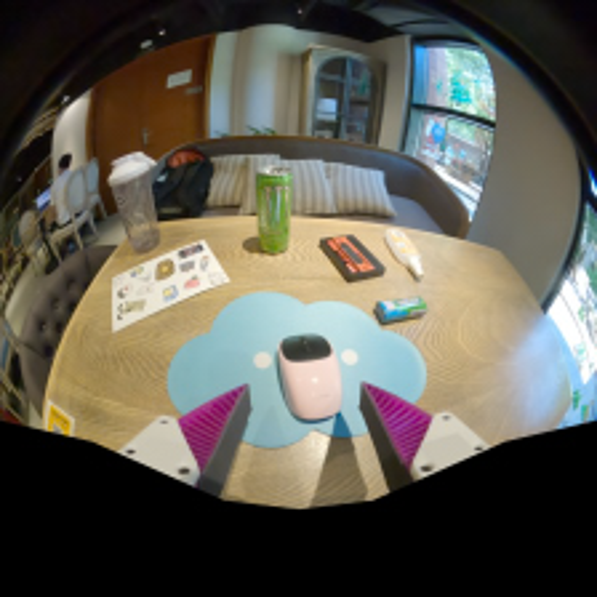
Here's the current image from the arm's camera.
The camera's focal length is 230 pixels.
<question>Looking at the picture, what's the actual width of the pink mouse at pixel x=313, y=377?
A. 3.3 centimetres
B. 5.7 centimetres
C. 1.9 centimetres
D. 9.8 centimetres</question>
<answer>B</answer>
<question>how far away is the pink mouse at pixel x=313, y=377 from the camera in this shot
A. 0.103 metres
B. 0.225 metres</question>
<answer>B</answer>
